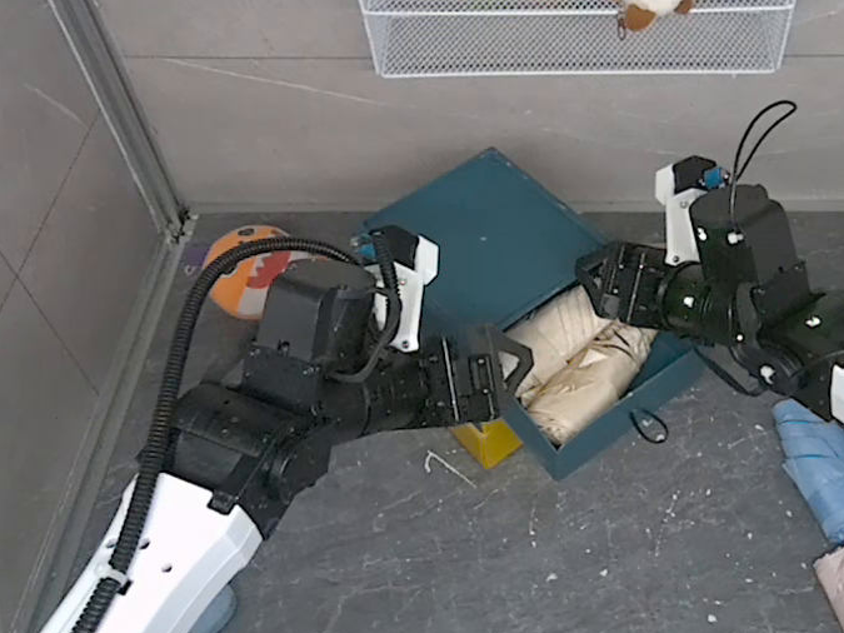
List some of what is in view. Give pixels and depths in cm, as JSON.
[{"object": "teal and yellow drawer box", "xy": [504, 242], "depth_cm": 89.4}]
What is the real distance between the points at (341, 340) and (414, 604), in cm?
43.9
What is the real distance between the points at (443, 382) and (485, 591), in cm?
36.0
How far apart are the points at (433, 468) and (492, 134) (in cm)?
44.3
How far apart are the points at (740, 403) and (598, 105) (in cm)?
40.6
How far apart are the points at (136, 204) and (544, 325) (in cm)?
67.5
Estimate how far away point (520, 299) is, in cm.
84.7
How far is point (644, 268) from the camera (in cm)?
73.8
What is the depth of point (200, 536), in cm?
46.8
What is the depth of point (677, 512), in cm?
95.7
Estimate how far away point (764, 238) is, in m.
0.633
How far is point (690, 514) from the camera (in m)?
0.957
